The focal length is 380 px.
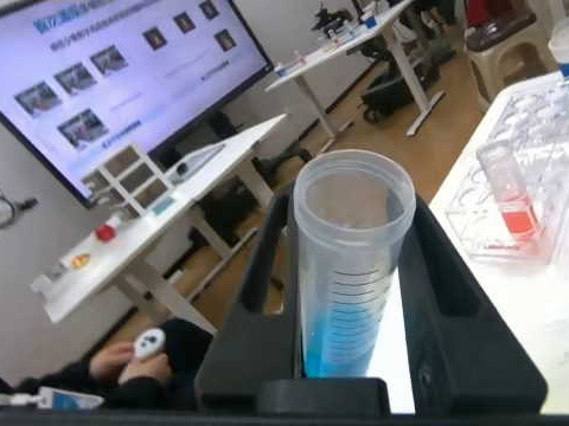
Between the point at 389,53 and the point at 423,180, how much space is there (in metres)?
1.571

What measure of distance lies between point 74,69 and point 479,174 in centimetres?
274.5

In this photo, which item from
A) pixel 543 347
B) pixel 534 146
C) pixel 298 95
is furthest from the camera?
pixel 298 95

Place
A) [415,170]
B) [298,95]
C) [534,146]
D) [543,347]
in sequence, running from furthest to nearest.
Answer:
1. [298,95]
2. [415,170]
3. [534,146]
4. [543,347]

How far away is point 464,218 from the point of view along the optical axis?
1.499 ft

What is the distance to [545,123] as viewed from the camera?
45.8cm

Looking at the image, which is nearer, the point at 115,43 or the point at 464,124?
the point at 464,124

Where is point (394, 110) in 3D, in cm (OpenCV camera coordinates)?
(89.3, -83.2, 304.9)

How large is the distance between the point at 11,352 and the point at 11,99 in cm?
156.9

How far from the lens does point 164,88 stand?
2.847 meters

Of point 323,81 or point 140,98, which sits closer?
point 140,98

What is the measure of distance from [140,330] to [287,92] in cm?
259.2

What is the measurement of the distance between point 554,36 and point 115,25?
2.865m

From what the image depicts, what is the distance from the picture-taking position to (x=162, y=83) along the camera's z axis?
2841mm

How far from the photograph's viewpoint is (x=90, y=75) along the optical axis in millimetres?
2591

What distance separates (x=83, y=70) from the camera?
257.2 centimetres

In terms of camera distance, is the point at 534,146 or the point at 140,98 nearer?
the point at 534,146

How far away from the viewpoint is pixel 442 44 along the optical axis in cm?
313.4

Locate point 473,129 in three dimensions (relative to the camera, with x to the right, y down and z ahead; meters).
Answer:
(1.071, -0.473, 2.089)

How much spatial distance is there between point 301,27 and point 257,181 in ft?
8.983

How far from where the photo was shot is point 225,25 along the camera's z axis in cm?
311.7

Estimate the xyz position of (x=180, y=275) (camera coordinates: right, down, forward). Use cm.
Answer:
(-79.6, 48.2, 302.7)

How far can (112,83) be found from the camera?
265.2 cm
